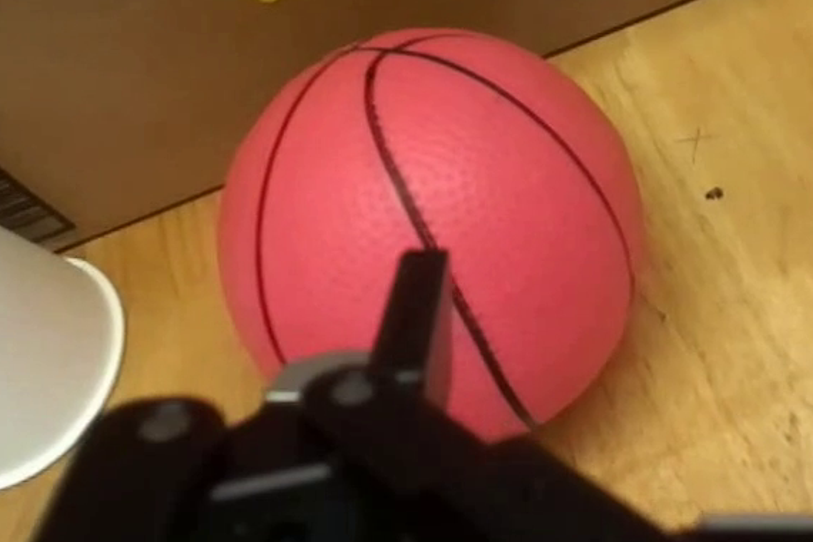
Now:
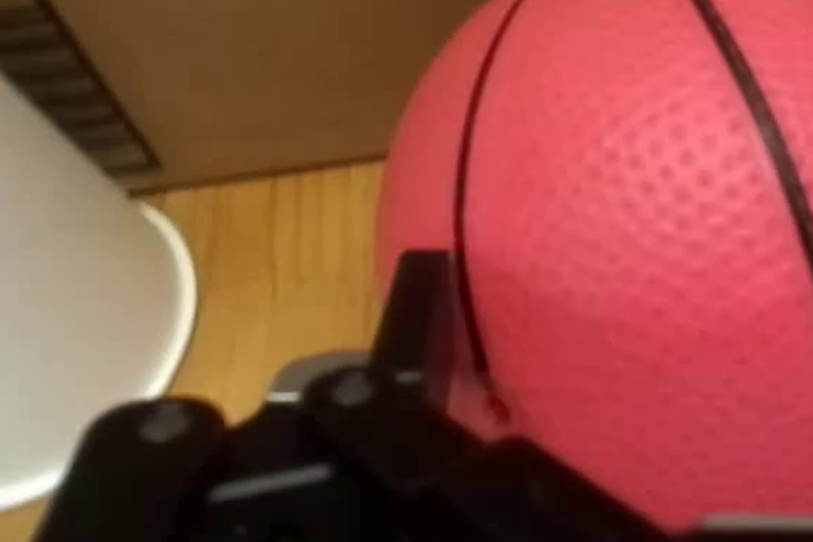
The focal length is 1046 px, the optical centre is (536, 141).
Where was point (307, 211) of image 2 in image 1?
[189, 232]
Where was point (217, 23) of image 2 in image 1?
[83, 122]
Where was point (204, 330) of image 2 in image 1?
[133, 335]
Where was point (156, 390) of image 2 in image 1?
[108, 381]
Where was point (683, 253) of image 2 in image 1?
[353, 221]
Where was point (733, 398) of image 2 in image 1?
hidden
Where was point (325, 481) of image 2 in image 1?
on the gripper
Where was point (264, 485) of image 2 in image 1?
on the gripper
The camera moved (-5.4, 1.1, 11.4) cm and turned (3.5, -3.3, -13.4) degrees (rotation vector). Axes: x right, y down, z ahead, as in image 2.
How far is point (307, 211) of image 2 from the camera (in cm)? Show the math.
In image 1: (189, 232)
Lens distortion: small
Corrected for the turn = (189, 232) rotated by (-3.5, 3.3, 13.4) degrees = (234, 219)
Parallax in x = 234 - 307 = -73 px
Pixels from centre = 234 - 536 = -302 px
Depth = (focal length * move right - pixels from centre * move ahead) / parallax = (1046 * (-5.4) - (-302) * 11.4) / (-73) = (-5648.4 - (-3442.8)) / (-73) = -2205.6 / (-73) = 30.2 cm
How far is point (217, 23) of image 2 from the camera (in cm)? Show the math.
In image 1: (83, 122)
Lens distortion: small
Corrected for the turn = (83, 122) rotated by (-3.5, 3.3, 13.4) degrees = (162, 90)
Parallax in y = 90 - 23 = 67 px
Pixels from centre = 90 - 141 = -51 px
Depth = (focal length * move down - pixels from centre * move ahead) / parallax = (1046 * 1.1 - (-51) * 11.4) / 67 = (1150.6 - (-581.4)) / 67 = 1732 / 67 = 25.9 cm
